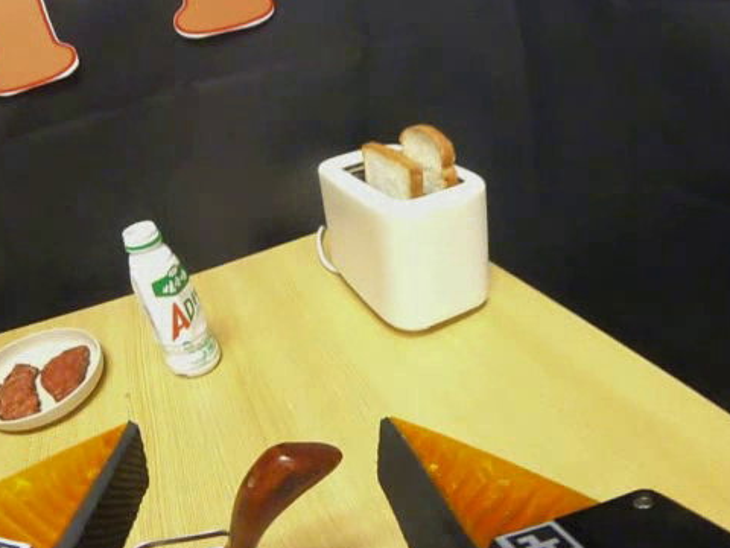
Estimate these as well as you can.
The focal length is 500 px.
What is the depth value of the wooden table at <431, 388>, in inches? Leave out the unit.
17
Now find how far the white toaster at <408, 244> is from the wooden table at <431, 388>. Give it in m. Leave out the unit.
0.15
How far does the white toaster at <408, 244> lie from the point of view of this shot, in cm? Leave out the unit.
45
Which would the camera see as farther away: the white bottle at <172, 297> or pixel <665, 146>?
pixel <665, 146>
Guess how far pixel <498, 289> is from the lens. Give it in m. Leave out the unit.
0.55
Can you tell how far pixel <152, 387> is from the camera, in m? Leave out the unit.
0.50
